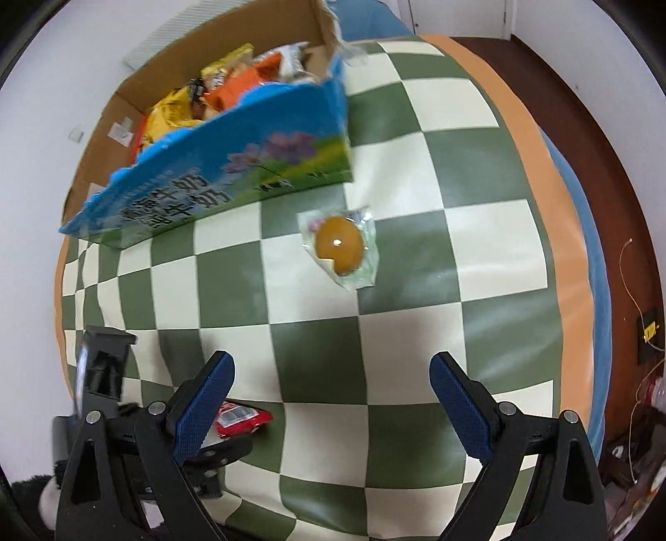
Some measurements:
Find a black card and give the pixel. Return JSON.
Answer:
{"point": null}
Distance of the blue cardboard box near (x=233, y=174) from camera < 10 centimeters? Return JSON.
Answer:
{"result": false}
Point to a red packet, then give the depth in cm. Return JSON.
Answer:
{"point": [244, 418], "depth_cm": 19}
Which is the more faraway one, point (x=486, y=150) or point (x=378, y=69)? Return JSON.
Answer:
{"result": "point (x=378, y=69)"}
